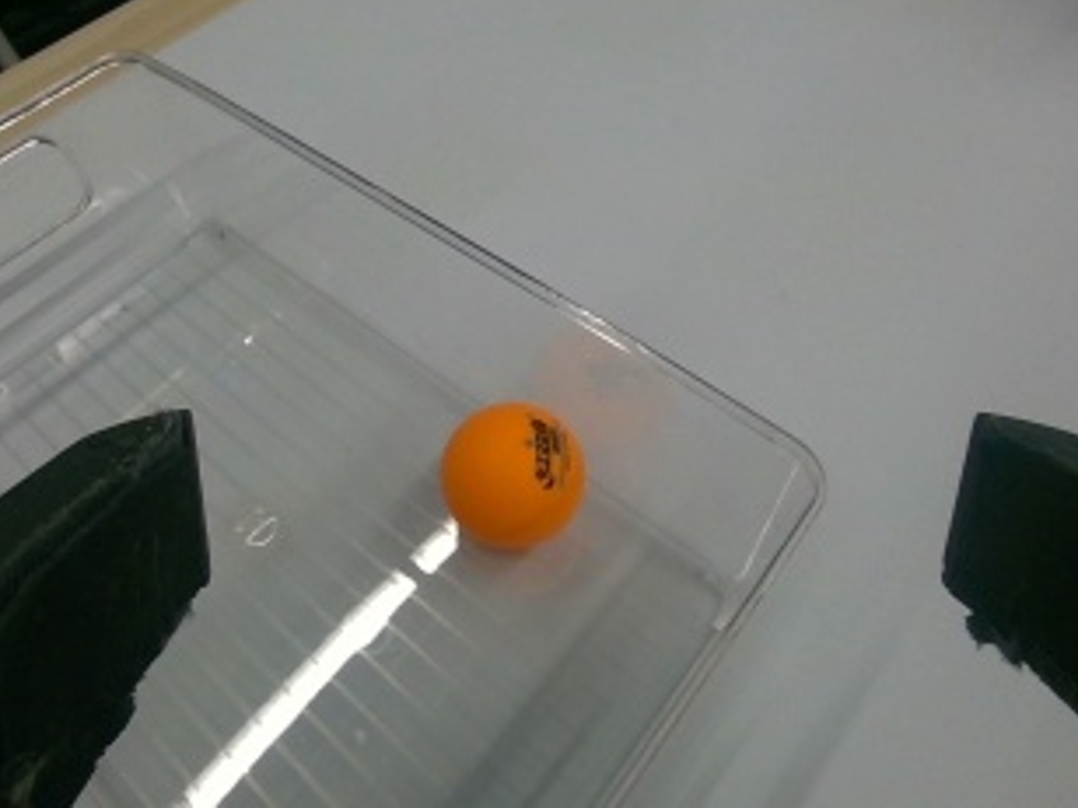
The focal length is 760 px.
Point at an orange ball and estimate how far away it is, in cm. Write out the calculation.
Location: (509, 459)
Opposite edges: (512, 404), (512, 547)
Apparent size = 547 - 404 = 143 px
Real size ≈ 3.8 cm
Depth = focal length × real size / apparent size = 760 × 3.8 / 143 = 20.2 cm
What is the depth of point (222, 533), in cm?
23.9
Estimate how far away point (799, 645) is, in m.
0.212
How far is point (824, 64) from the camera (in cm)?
35.1
